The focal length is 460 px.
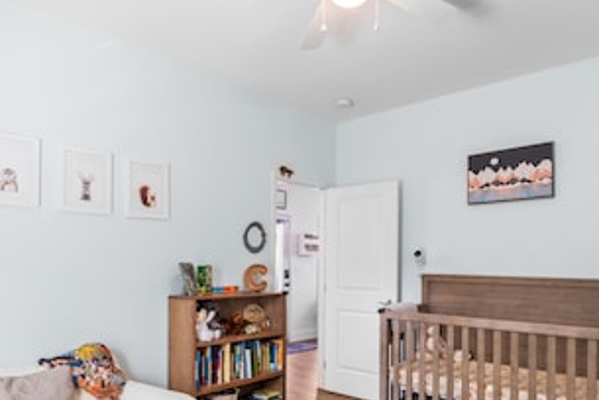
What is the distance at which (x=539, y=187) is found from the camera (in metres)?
3.37

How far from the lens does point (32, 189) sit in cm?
241

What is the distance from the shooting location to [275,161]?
12.8 feet

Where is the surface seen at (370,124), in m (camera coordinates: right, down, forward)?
(0.60, -0.61, 4.36)

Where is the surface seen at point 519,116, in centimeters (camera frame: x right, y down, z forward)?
(154, -53, 355)

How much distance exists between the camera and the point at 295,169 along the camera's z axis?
13.4 ft

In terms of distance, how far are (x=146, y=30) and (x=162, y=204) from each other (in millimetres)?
1018

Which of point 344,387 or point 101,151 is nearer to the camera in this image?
point 101,151

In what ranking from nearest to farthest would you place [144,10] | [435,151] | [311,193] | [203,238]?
[144,10], [203,238], [435,151], [311,193]

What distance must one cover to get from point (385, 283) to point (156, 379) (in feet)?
6.83

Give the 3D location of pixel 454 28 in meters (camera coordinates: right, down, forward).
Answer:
(0.84, -0.90, 2.84)

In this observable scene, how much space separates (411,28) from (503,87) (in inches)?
47.5

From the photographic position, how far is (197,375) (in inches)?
111

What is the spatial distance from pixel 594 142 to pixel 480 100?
0.84 metres

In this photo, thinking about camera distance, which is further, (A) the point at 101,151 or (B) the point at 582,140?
(B) the point at 582,140

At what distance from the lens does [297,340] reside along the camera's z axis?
6.69 metres

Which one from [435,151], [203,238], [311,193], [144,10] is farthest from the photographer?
[311,193]

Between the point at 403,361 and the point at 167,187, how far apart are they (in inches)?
77.3

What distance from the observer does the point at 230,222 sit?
11.3 ft

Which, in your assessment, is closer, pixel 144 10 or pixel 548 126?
pixel 144 10

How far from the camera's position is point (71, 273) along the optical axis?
8.23 feet

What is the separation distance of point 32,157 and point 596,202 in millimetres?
3419

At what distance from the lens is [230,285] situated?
3.35 metres
